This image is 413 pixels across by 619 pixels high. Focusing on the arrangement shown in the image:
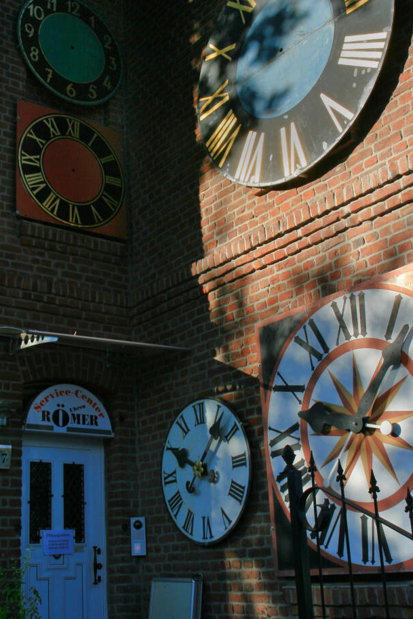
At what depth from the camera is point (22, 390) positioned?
6.94 metres

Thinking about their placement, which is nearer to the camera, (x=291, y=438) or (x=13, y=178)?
(x=291, y=438)

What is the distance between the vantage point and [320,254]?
5931mm

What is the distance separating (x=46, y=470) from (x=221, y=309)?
7.22ft

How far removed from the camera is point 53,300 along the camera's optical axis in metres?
7.44

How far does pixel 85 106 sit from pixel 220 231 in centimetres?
244

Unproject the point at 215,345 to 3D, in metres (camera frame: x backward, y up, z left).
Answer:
(-6.78, -0.31, -0.08)

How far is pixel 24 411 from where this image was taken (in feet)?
23.3

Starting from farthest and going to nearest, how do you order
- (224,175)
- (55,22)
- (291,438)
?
(55,22) → (224,175) → (291,438)

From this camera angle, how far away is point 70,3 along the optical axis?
28.1 ft

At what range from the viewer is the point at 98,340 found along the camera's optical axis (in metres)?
6.76

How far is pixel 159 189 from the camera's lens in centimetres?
796

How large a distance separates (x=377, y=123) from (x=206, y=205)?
203 cm

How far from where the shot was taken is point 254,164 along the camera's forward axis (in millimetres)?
6599

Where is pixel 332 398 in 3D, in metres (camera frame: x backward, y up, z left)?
(-5.51, -0.62, -0.87)

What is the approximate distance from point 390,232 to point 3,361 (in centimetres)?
352

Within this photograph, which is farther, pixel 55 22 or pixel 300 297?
pixel 55 22

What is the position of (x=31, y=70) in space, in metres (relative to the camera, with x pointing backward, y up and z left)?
(-7.91, 2.47, 1.80)

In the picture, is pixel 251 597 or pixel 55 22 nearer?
pixel 251 597

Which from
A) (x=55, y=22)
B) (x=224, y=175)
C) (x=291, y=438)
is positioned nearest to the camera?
(x=291, y=438)

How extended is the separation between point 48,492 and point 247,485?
2.03m

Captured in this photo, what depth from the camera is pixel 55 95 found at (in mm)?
8057

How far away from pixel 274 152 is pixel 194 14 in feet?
7.68
